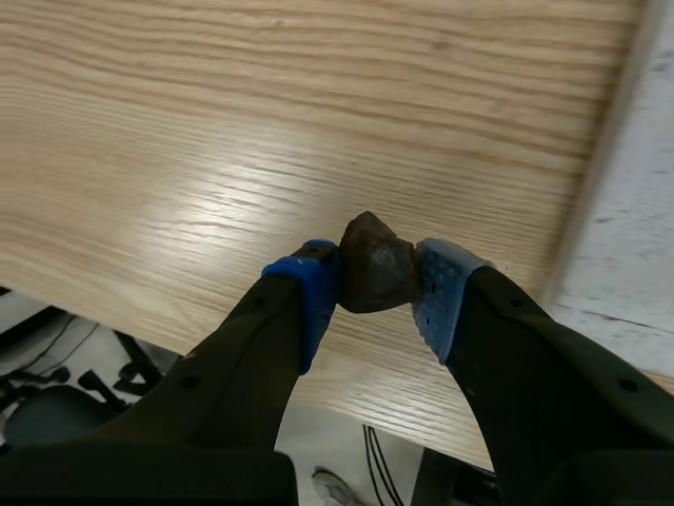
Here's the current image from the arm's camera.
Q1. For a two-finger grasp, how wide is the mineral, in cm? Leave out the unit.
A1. 2.4

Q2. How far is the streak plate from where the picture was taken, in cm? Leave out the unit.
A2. 8.8

